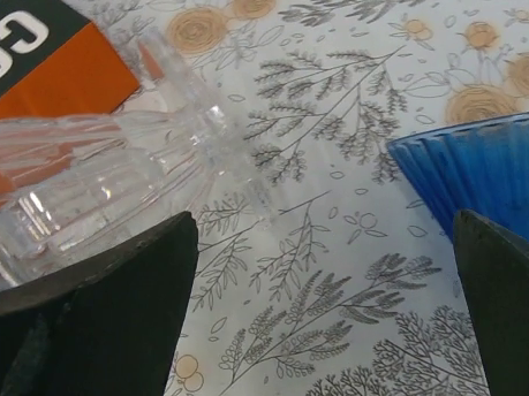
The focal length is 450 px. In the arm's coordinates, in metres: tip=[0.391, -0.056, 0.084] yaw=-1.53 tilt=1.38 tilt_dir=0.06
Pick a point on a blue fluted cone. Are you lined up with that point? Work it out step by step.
Blue fluted cone: at (513, 161)
Where the gripper would land if lowered straight down: (340, 280)
Offset right in the image: about 0.070 m
Offset up in the image: about 0.028 m
Image right, in the arm's axes = (cos(yaw), sin(yaw)) = (cos(-1.53), sin(-1.53)) = (0.041, -0.999)
Image up, in the arm's axes = (-sin(yaw), cos(yaw)) = (0.999, 0.041)
Move = offset right * image right + offset up * image up = 0.070 * (0.041, -0.999) + 0.028 * (0.999, 0.041) = (0.031, -0.069) m
New position = tip + move = (0.391, -0.056) + (0.031, -0.069) = (0.422, -0.125) m
Distance to move = sqrt(0.031^2 + (-0.069)^2) = 0.076 m
Lined up (within 0.02 m)? 0.076 >= 0.02, so no
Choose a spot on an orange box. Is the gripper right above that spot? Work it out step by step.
Orange box: at (36, 56)
Where the gripper would land if lowered straight down: (340, 280)
Offset right in the image: about -0.138 m
Offset up in the image: about 0.093 m
Image right, in the arm's axes = (cos(yaw), sin(yaw)) = (cos(-1.53), sin(-1.53)) = (0.041, -0.999)
Image up, in the arm's axes = (-sin(yaw), cos(yaw)) = (0.999, 0.041)
Move = offset right * image right + offset up * image up = -0.138 * (0.041, -0.999) + 0.093 * (0.999, 0.041) = (0.087, 0.142) m
New position = tip + move = (0.391, -0.056) + (0.087, 0.142) = (0.478, 0.086) m
Distance to move = sqrt(0.087^2 + 0.142^2) = 0.167 m
Lined up (within 0.02 m)? 0.167 >= 0.02, so no
